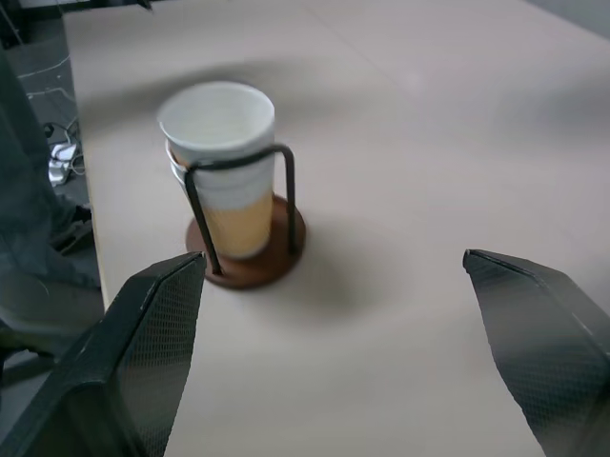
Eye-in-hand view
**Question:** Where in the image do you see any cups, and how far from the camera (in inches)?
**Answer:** (222,154), 9 inches

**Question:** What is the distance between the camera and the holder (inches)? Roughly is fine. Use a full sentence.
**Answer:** The distance from the camera to the holder is 12 inches.

